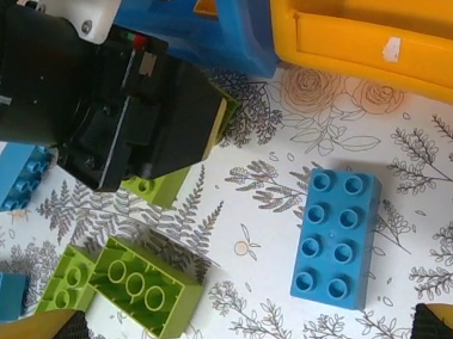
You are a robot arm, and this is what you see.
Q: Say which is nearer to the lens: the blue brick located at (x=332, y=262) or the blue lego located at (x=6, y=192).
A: blue brick
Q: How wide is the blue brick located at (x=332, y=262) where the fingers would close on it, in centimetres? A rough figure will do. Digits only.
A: 3
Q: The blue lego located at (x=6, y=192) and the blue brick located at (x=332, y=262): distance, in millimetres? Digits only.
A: 236
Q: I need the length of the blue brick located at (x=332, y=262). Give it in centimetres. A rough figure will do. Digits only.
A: 6
